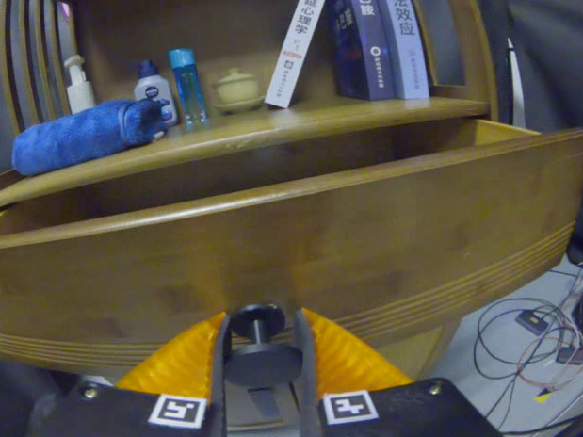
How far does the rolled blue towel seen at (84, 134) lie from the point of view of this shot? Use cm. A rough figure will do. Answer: About 25 cm
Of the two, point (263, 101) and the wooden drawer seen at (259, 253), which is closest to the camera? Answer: The wooden drawer seen at (259, 253)
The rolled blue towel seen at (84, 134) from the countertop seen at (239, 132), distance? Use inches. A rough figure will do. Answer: About 6 in
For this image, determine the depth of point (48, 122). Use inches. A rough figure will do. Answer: About 10 in
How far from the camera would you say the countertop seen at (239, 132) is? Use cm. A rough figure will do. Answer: About 25 cm
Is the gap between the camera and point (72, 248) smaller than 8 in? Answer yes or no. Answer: Yes
